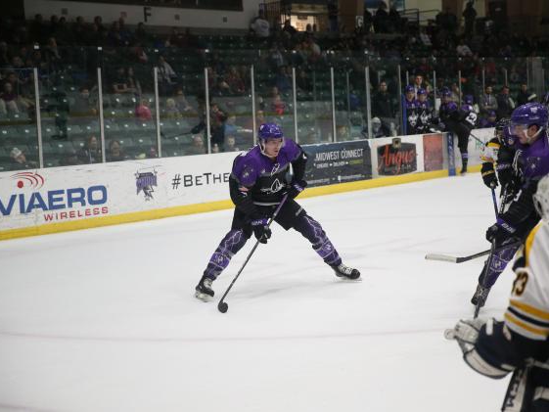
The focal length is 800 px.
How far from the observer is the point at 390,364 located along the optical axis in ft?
13.2

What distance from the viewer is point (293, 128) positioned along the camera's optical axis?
1216 centimetres

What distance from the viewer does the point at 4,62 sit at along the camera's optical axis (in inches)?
378

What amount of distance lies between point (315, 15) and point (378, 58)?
7.74 metres

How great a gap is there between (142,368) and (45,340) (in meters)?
0.93

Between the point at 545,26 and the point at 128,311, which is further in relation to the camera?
the point at 545,26

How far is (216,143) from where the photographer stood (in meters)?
11.0

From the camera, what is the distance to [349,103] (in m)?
13.0

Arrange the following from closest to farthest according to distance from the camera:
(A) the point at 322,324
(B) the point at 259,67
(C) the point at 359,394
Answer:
(C) the point at 359,394 → (A) the point at 322,324 → (B) the point at 259,67

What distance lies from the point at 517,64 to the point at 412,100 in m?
3.55

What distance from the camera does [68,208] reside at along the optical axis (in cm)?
921

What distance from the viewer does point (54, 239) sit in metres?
8.70

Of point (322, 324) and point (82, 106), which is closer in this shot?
point (322, 324)

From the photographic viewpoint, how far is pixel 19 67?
9449 mm

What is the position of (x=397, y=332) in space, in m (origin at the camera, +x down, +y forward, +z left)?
(0.73, 4.62, -0.71)

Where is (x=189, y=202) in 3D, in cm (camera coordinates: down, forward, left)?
(-5, 1033, 110)

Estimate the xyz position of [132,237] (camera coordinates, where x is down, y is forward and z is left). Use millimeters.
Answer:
(337, 8644, 1528)

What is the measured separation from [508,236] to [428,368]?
1.17 metres

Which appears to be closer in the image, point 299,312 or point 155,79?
point 299,312

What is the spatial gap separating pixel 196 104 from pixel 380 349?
723cm

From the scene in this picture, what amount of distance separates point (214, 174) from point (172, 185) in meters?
0.70

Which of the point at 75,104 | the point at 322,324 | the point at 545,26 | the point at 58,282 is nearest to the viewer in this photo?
the point at 322,324

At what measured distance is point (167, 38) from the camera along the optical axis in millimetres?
14518
